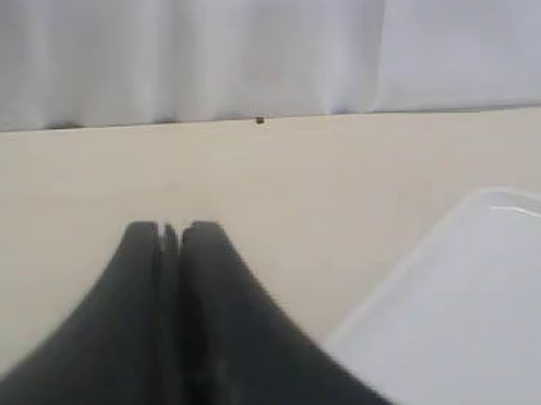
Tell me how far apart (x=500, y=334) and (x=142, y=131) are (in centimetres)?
35.7

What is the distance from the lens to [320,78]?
0.688m

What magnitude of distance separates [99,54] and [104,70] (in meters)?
0.016

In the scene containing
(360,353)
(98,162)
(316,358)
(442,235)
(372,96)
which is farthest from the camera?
(372,96)

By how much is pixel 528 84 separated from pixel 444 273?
29.9cm

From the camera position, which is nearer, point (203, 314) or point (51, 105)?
point (203, 314)

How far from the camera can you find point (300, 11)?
0.650 metres

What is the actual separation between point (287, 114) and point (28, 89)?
24.1cm

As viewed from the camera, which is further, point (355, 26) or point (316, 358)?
point (355, 26)

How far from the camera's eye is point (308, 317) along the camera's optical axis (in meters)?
0.457

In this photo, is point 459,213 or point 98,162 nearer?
point 459,213

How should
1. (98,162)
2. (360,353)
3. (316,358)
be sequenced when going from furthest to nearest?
(98,162), (360,353), (316,358)

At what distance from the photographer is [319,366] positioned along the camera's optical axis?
0.080 m

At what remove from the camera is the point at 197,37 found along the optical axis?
2.137ft

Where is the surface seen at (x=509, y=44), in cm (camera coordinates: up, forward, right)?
(14.3, 69.4, 21.3)

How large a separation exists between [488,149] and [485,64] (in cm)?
10.7

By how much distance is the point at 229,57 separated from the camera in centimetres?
66.5

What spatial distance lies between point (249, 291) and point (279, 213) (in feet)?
1.505

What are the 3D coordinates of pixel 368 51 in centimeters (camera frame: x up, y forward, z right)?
(13.7, 67.9, 8.8)

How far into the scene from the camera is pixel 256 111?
698 mm

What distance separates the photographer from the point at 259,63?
2.205 ft

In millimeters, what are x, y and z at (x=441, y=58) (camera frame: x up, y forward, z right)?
(131, 692, 154)

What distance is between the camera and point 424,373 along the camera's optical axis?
42.1cm
